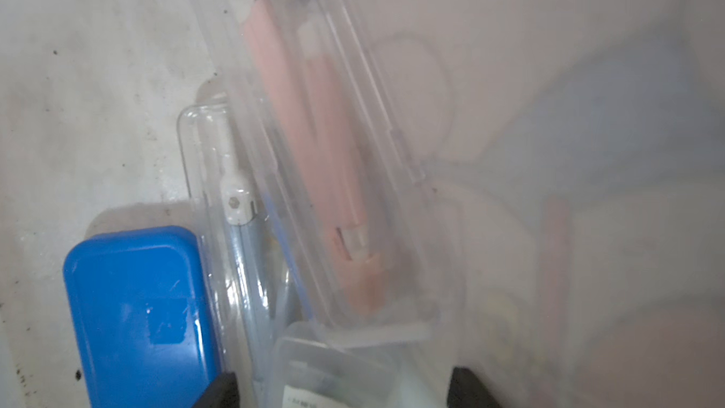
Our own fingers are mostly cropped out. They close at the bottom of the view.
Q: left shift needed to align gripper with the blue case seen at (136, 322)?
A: yes
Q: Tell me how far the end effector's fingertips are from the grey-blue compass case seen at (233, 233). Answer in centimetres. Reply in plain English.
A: Straight-line range from the fingertips to the grey-blue compass case seen at (233, 233): 6.5 centimetres.
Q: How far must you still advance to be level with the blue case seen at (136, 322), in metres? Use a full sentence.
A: The fingertips would draw even with the blue case seen at (136, 322) after a forward move of 0.039 metres.
